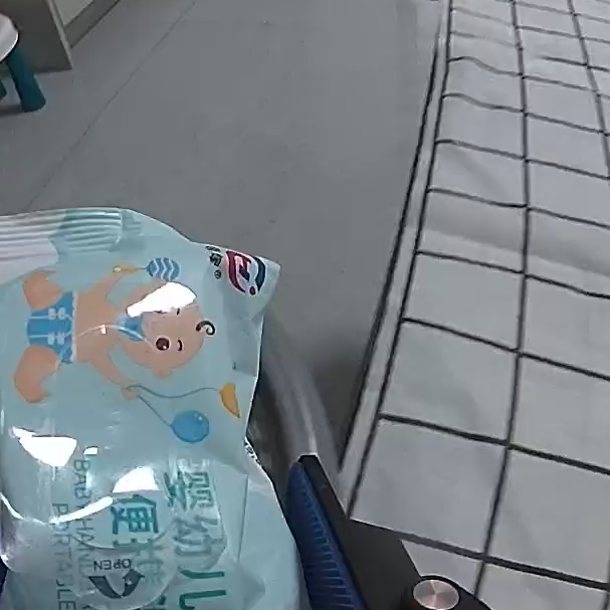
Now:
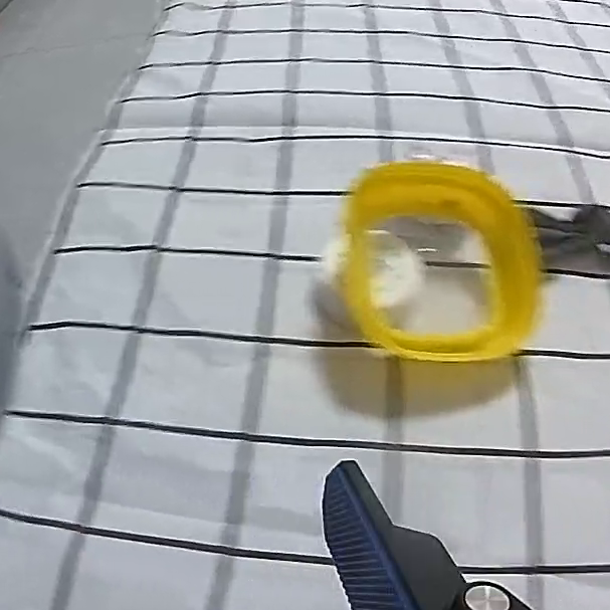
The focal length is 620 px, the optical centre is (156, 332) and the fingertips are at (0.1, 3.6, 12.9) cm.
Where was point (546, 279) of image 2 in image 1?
out of view
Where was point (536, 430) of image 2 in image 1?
out of view
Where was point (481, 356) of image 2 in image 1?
out of view
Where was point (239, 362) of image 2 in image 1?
out of view
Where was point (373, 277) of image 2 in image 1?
out of view
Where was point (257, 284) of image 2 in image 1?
out of view
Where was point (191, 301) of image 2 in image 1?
[541, 527]
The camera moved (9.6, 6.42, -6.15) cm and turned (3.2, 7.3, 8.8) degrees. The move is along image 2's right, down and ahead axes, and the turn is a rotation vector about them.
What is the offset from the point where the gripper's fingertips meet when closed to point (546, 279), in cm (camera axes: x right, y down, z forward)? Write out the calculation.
Match in image 1: out of view, so can't triangulate
Depth: about 20.3 cm
Right of the camera: about 15.0 cm
Down from the camera: about -2.0 cm
Offset = (right, down, depth) - fingertips = (15.0, -2.0, 20.3) - (0.1, 3.6, 12.9) = (14.9, -5.6, 7.4) cm
Is that point where the fingertips would close? no
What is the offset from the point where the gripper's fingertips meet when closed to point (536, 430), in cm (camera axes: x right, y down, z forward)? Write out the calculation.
Match in image 1: out of view, so can't triangulate
Depth: about 17.2 cm
Right of the camera: about 12.3 cm
Down from the camera: about 3.2 cm
Offset = (right, down, depth) - fingertips = (12.3, 3.2, 17.2) - (0.1, 3.6, 12.9) = (12.2, -0.4, 4.3) cm
Is that point where the fingertips would close? no
